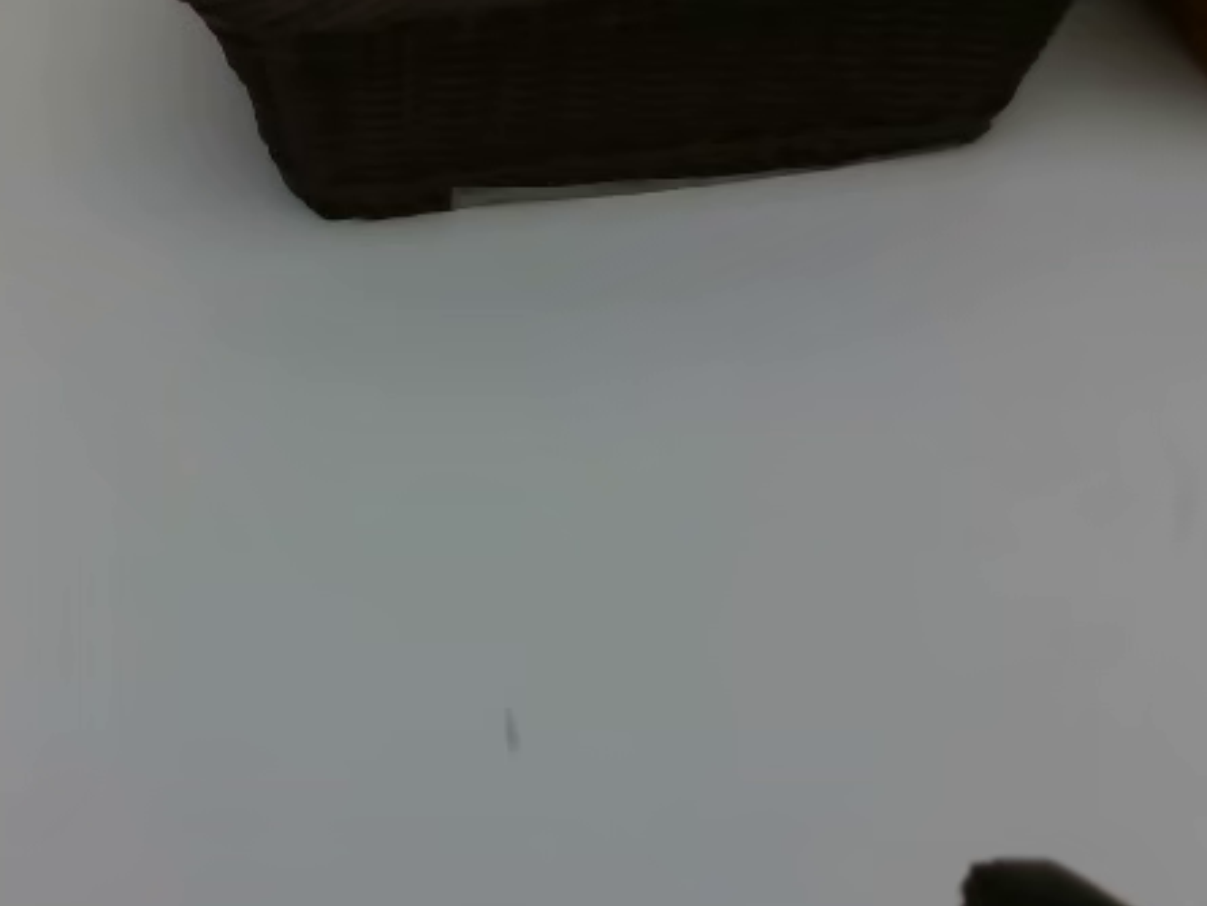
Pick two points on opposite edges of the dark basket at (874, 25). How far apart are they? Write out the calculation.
True span: about 25.0 cm
Edges: (218, 39), (1045, 39)
Span in the image = 1045 - 218 = 827 px
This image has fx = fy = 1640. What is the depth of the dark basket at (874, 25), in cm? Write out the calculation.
Depth = focal length * true span / span in the image = 1640 * 25.0 / 827 = 49.6 cm
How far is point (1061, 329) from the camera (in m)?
0.502
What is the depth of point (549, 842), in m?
0.403
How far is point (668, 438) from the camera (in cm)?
48.0
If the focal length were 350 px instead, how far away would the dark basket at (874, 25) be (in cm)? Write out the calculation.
Depth = focal length * true span / span in the image = 350 * 25.0 / 827 = 10.6 cm
